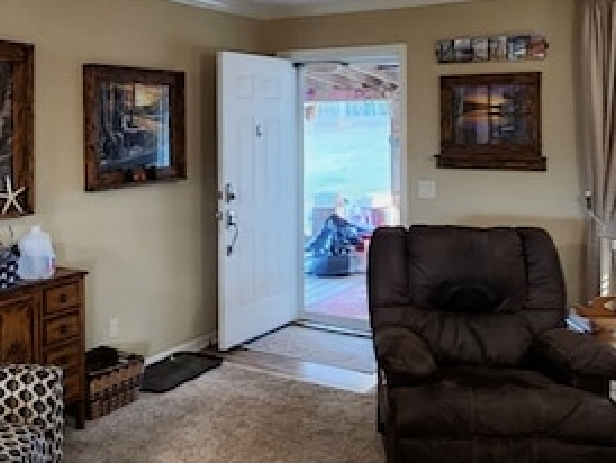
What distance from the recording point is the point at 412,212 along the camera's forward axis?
17.7 ft

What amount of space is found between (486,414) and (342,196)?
547 centimetres

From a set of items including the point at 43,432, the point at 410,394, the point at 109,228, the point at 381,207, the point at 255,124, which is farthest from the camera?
the point at 381,207

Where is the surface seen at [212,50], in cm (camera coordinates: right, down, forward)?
(-72, -135, 512)

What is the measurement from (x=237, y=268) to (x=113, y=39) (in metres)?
1.86

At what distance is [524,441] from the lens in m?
3.27

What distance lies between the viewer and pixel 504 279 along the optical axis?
387 centimetres

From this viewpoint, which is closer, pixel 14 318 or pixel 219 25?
pixel 14 318

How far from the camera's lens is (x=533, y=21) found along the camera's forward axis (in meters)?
4.81

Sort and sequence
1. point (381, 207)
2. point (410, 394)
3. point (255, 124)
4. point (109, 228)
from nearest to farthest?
point (410, 394) < point (109, 228) < point (255, 124) < point (381, 207)

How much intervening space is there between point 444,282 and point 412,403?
84 cm

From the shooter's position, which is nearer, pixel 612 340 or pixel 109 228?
pixel 612 340

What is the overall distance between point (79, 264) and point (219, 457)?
4.60 ft

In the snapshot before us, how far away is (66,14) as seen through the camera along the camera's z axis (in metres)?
3.87

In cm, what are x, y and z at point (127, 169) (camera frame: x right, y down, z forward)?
(-117, -40, 442)

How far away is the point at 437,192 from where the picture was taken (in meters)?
5.26

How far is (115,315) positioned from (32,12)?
194 cm

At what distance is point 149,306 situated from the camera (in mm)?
4752

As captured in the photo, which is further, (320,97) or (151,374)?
(320,97)

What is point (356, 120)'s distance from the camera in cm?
873

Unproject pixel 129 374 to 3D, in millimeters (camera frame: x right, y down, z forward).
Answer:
(-1034, 801, 4092)

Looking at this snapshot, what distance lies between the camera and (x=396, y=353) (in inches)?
132

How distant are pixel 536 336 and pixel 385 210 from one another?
5.02 metres
